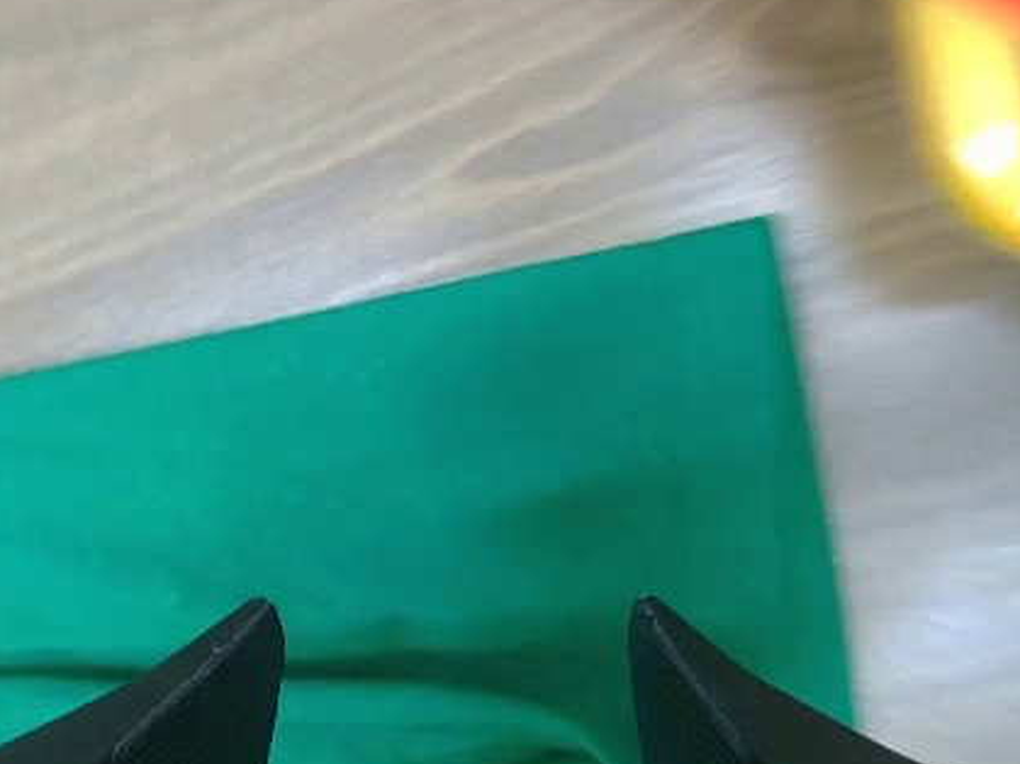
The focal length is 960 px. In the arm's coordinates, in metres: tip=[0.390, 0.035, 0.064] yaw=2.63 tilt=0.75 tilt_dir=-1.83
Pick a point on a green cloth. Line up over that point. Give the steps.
Green cloth: at (451, 475)
Where the gripper would land: (516, 552)
Gap right in the image ≈ -0.013 m
Gap up in the image ≈ 0.015 m
Image right, in the arm's axes = (cos(yaw), sin(yaw)) = (cos(2.63), sin(2.63)) = (-0.872, 0.490)
Image up, in the arm's axes = (-sin(yaw), cos(yaw)) = (-0.490, -0.872)
Move = gap right × image right + gap up × image up = -0.013 × (-0.872, 0.490) + 0.015 × (-0.490, -0.872) = (0.004, -0.019) m
New position = tip + move = (0.390, 0.035) + (0.004, -0.019) = (0.394, 0.016) m
Length of the move = √(0.004² + (-0.019)²) = 0.019 m
Lined up to begin with (within 0.02 m)? 0.019 < 0.02, so yes
